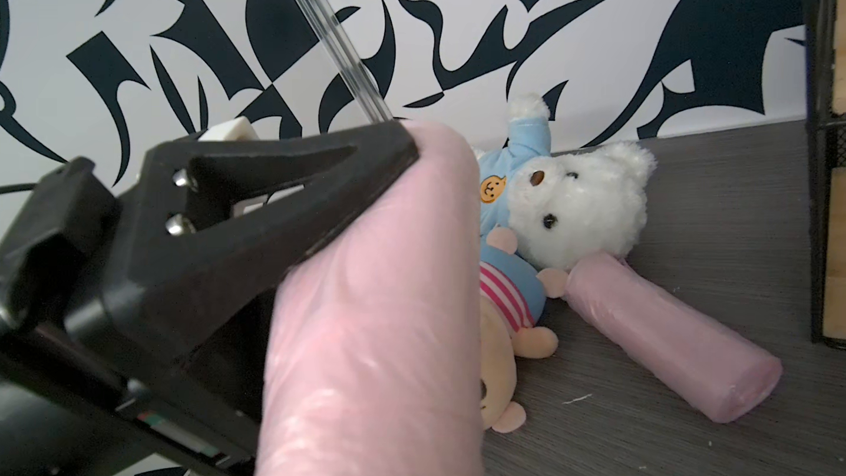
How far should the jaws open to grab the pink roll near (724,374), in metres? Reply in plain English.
Around 0.05 meters, I'd say.
